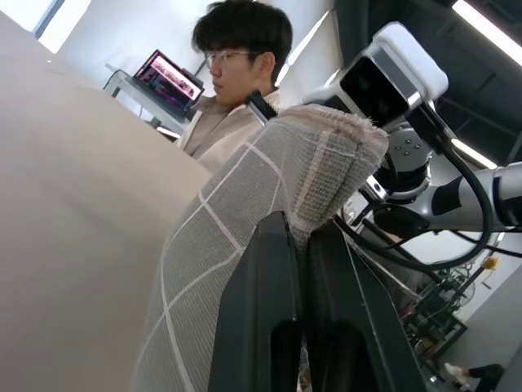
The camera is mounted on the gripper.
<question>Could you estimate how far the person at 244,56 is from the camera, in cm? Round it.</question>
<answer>83 centimeters.</answer>
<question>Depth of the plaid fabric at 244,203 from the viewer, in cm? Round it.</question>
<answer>14 centimeters.</answer>
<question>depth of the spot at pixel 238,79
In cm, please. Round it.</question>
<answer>84 centimeters.</answer>
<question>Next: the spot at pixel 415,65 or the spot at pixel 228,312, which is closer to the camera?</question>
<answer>The spot at pixel 228,312.</answer>
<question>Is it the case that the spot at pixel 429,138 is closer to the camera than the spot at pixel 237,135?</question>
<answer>Yes.</answer>
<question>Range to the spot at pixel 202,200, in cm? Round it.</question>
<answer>16 centimeters.</answer>
